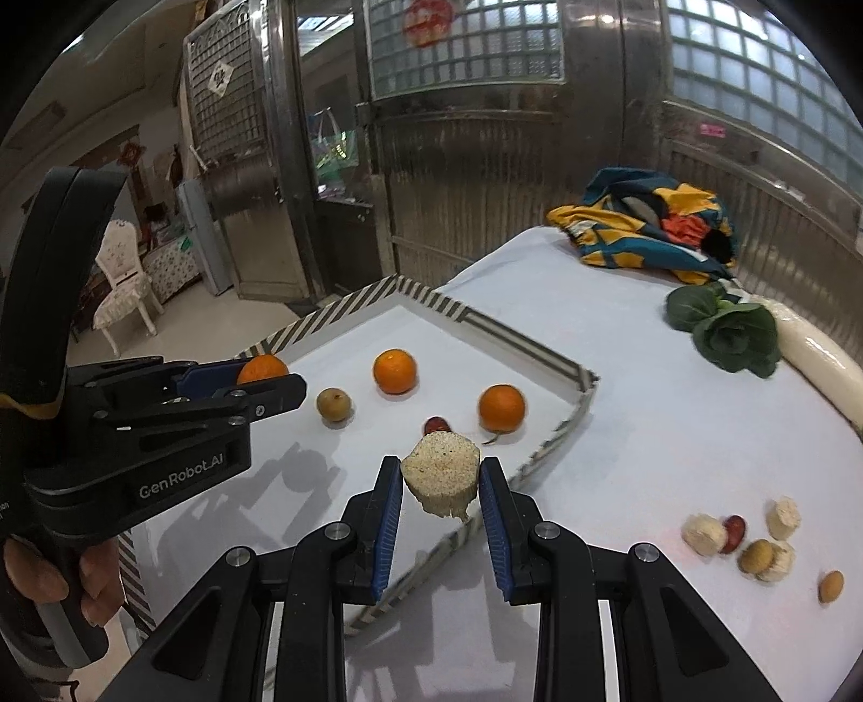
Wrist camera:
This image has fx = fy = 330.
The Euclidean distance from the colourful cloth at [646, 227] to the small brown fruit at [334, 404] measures 45.8 centimeters.
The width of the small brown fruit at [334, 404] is 2.5 centimeters.
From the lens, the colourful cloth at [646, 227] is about 36.1 centimeters away.
